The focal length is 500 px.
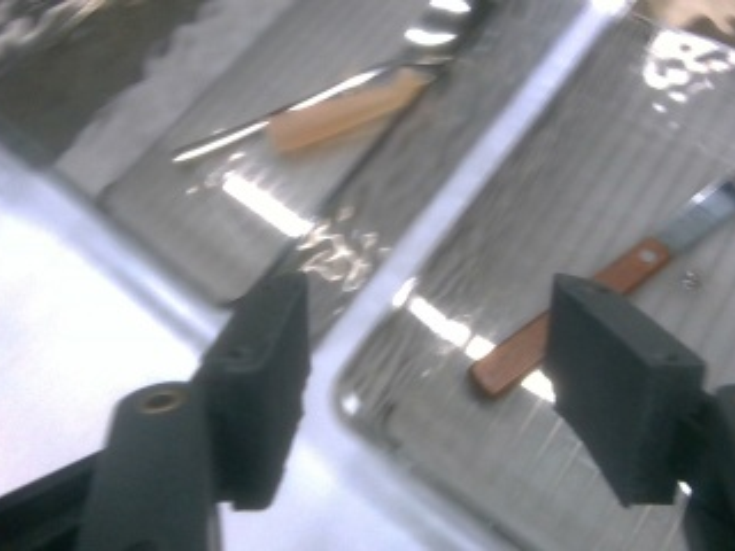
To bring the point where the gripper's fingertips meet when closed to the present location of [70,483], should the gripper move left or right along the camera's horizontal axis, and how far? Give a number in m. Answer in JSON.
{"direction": "left", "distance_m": 0.049}

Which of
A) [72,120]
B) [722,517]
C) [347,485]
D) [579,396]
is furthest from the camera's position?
[72,120]

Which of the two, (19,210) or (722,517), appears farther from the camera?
(19,210)

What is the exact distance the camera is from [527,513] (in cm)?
18.5

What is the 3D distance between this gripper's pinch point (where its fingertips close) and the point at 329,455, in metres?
0.117

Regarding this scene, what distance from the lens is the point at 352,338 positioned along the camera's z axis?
0.728 feet

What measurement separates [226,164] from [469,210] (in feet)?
0.425

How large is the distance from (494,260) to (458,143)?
0.214 feet

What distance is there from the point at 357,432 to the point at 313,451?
19 millimetres

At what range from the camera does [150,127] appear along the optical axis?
11.16 inches

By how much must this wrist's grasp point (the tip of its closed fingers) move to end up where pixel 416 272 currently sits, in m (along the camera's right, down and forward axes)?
(0.010, -0.008, 0.117)

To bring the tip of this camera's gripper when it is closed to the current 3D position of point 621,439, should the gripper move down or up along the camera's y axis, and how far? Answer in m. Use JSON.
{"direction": "down", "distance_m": 0.018}

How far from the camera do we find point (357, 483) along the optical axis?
0.652 feet

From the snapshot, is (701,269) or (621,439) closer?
(621,439)

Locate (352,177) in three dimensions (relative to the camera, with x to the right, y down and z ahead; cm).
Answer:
(-0.7, -4.9, 25.0)

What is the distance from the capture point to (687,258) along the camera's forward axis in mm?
212

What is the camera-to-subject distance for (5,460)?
0.224 m

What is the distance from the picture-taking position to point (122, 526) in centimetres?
4.8

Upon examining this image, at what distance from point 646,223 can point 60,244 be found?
289 millimetres

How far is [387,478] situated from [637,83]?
0.226 meters

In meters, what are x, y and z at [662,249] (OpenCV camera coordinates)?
(0.124, -0.011, 0.204)

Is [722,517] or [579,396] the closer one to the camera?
[722,517]

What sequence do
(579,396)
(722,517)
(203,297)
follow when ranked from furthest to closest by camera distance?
1. (203,297)
2. (579,396)
3. (722,517)

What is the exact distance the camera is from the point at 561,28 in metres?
0.267

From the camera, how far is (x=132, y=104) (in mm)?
291

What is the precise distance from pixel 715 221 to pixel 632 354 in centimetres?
19.0

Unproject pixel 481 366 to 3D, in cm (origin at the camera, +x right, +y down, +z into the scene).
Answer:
(4.6, 3.6, 19.9)
